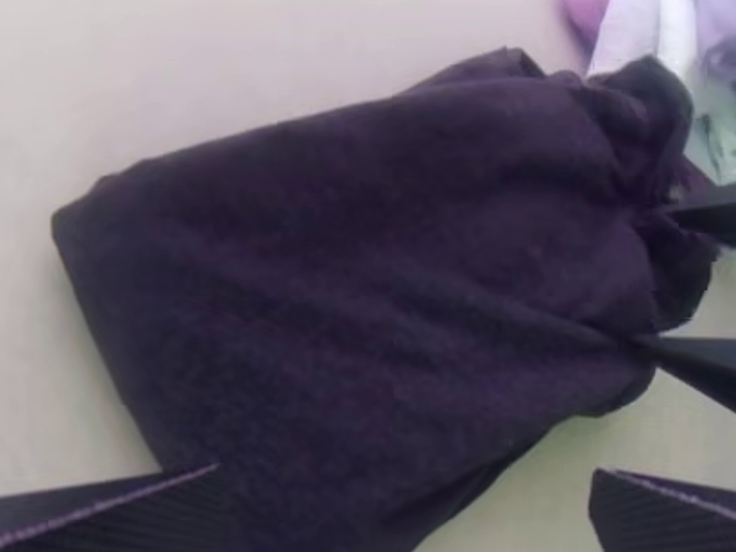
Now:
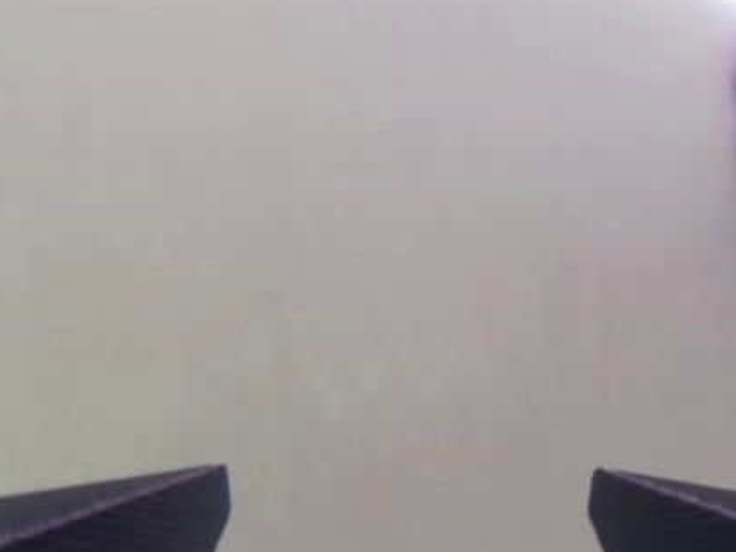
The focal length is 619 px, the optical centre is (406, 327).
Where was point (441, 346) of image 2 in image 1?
out of view
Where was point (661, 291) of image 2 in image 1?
hidden
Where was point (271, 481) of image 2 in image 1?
out of view
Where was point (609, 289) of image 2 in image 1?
hidden
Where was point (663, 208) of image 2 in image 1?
hidden
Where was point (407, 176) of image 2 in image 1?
hidden
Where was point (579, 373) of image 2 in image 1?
out of view
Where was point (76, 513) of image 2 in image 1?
on the gripper
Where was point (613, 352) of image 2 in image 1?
out of view
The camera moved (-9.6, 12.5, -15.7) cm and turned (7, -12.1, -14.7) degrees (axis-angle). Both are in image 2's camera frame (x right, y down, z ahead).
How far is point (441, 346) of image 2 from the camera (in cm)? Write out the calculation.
Match in image 1: out of view, so can't triangulate
Depth by eye ≈ 31.8 cm
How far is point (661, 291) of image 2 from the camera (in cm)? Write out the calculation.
Match in image 1: hidden, so can't triangulate
Depth by eye ≈ 43.0 cm
